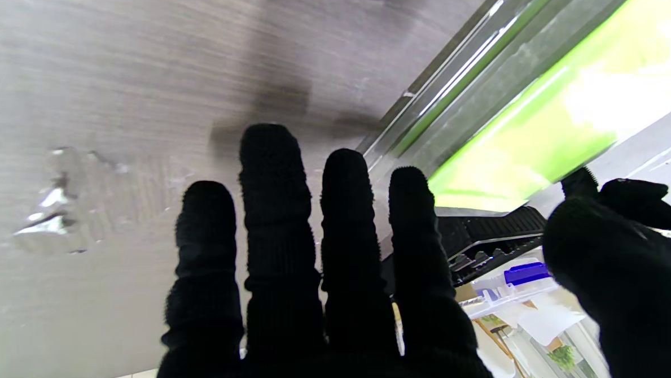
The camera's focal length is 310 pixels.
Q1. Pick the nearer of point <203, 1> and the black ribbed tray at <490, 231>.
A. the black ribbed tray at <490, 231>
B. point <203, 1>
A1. B

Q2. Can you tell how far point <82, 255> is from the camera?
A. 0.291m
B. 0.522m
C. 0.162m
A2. C

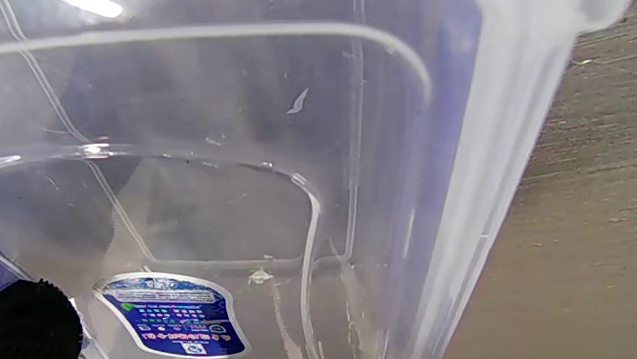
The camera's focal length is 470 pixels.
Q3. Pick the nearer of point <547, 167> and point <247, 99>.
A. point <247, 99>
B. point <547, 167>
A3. A

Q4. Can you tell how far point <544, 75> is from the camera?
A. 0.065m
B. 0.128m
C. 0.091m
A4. B

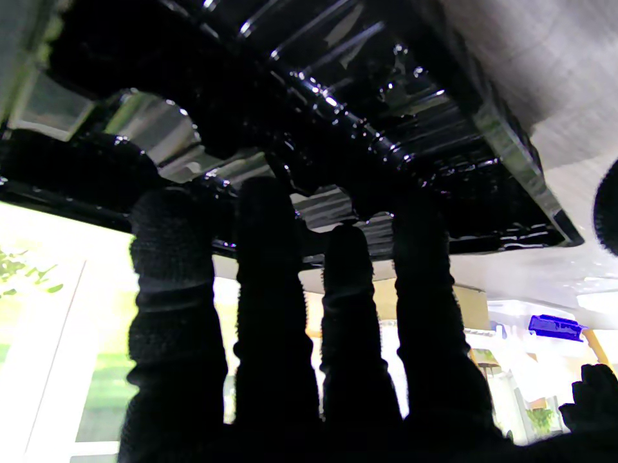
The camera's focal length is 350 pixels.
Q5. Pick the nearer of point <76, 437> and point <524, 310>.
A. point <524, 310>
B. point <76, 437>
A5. B

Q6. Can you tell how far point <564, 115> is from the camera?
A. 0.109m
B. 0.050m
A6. A

